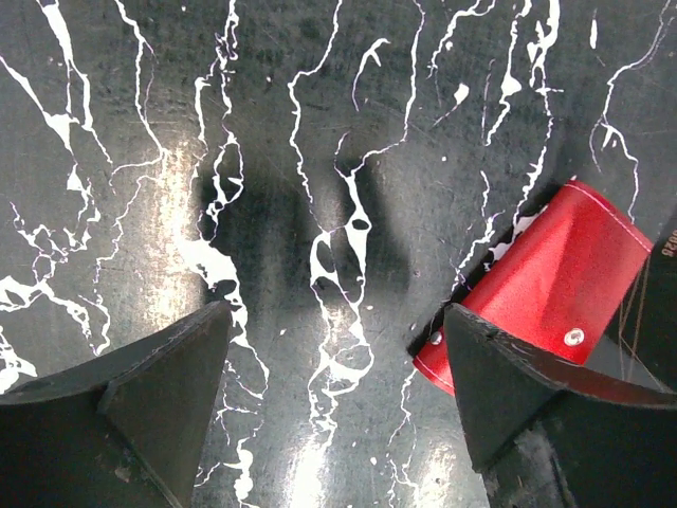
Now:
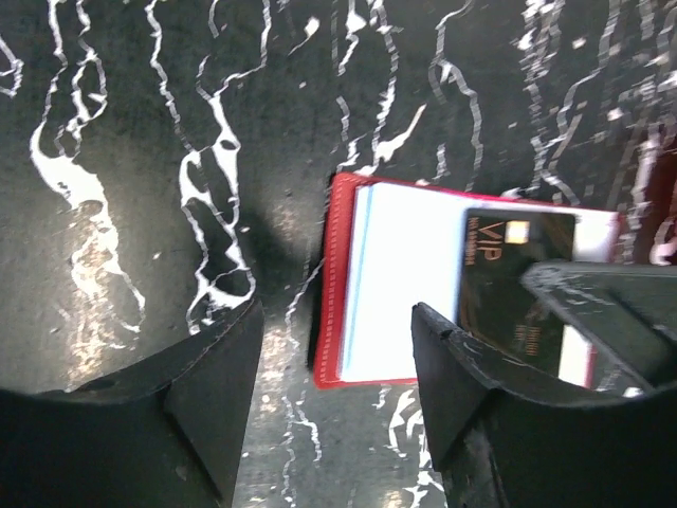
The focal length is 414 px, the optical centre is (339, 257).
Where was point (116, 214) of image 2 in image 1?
[248, 293]
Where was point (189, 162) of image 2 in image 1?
[320, 242]
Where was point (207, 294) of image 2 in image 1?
[328, 367]
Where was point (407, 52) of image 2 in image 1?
[567, 115]
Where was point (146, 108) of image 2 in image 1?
[282, 189]
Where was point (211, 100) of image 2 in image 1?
[346, 178]
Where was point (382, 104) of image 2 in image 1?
[530, 175]
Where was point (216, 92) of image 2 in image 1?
[352, 170]
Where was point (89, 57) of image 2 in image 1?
[229, 141]
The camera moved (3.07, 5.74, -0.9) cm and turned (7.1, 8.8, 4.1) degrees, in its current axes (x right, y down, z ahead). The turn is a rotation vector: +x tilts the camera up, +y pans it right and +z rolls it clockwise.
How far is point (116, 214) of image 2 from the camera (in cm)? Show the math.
Match in image 1: (248, 293)
Lens distortion: small
Corrected for the turn = (248, 293) rotated by (-7.1, -8.8, -4.1) degrees = (181, 358)
Disparity in y = 358 − 214 = 144 px
Pixels from centre = 358 − 257 = 101 px
Depth = (focal length × move down − pixels from centre × move ahead) / disparity = (414 × 5.74 − 101 × (-0.9)) / 144 = (2376.36 − (-90.9)) / 144 = 2467.26 / 144 = 17.1 cm
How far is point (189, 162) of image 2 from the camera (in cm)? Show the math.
Match in image 1: (320, 242)
Lens distortion: small
Corrected for the turn = (320, 242) rotated by (-7.1, -8.8, -4.1) degrees = (256, 297)
Disparity in y = 297 − 162 = 135 px
Pixels from centre = 297 − 257 = 40 px
Depth = (focal length × move down − pixels from centre × move ahead) / disparity = (414 × 5.74 − 40 × (-0.9)) / 135 = (2376.36 − (-36)) / 135 = 2412.36 / 135 = 17.9 cm
